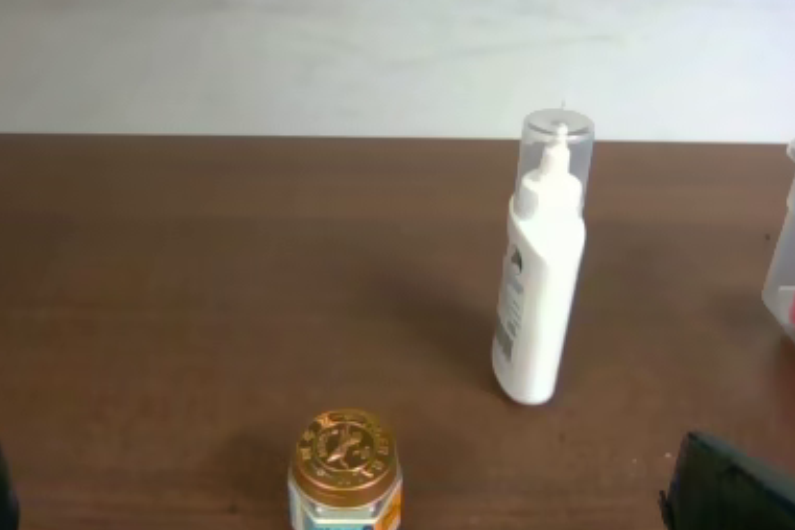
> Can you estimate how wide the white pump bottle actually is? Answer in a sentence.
It's about 0.03 m across.
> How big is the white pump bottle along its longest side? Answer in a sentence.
It measures roughly 0.15 m.
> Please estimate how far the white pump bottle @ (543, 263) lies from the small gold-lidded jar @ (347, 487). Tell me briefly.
~0.13 m
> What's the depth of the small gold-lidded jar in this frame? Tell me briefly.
Somewhere near 0.25 m.
